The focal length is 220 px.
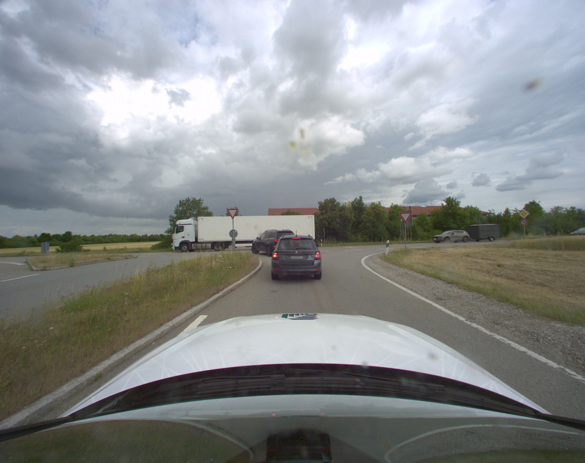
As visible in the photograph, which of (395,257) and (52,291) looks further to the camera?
(395,257)

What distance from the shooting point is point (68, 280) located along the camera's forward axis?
808cm

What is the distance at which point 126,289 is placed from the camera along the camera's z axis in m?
5.31

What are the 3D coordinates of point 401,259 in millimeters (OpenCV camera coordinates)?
(5513, 1523, 11532)

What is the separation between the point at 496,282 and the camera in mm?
6389

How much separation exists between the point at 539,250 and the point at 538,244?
5.31ft

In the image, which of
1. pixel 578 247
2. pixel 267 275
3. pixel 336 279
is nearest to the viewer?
pixel 336 279

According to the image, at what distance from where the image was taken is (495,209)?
45513mm

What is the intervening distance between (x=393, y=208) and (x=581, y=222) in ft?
116

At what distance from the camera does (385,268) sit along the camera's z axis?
30.1 feet

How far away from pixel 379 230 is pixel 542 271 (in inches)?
1209

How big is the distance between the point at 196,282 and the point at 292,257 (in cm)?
278

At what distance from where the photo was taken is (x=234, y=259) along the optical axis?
995 centimetres

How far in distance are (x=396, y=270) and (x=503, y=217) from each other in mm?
49276

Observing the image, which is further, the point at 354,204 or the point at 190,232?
the point at 354,204

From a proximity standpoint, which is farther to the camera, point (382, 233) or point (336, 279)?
point (382, 233)

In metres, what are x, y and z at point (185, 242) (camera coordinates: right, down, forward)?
(-12.71, 1.34, 24.98)

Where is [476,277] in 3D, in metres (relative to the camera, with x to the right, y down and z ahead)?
(5.83, 1.50, 7.12)

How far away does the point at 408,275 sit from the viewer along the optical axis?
774cm

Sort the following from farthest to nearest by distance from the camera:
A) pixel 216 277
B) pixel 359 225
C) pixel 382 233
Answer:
pixel 359 225 → pixel 382 233 → pixel 216 277

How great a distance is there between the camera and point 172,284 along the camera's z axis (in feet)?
18.5

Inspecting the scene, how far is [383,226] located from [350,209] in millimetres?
8826

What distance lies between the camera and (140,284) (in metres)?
5.86
